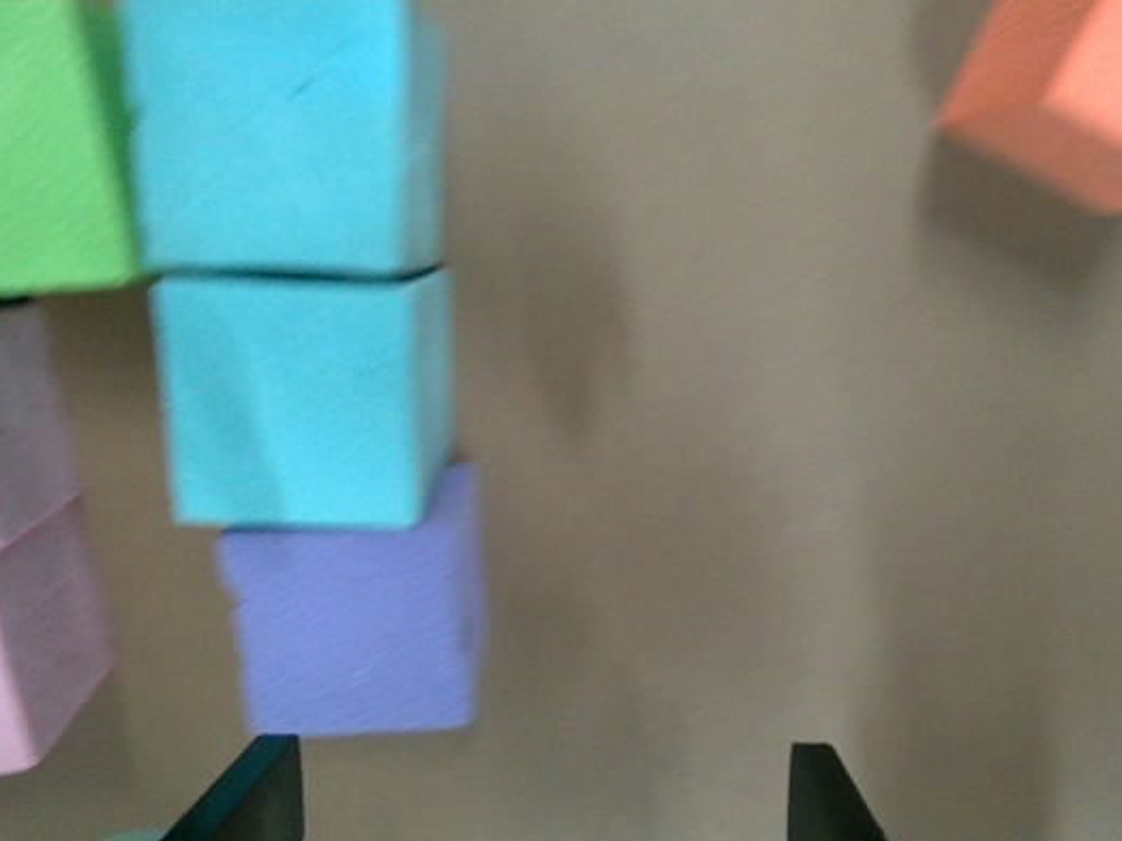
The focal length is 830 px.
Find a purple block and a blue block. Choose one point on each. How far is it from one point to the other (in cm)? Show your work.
Purple block: at (362, 623), depth ~ 21.7 cm
Blue block: at (309, 388), depth ~ 19.5 cm
Gap in the image plane ~ 6.0 cm
Depth gap = 21.7 - 19.5 = 2.2 cm
Total distance = sqrt(gap in the image plane**2 + depth gap**2) = sqrt(6.0**2 + 2.2**2) = 6.4 cm
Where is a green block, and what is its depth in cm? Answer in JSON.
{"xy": [20, 189], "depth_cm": 18.1}
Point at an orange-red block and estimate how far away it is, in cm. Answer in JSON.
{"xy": [1118, 71], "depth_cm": 18.2}
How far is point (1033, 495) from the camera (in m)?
0.274
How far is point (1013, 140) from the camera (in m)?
0.221
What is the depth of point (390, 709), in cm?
22.5
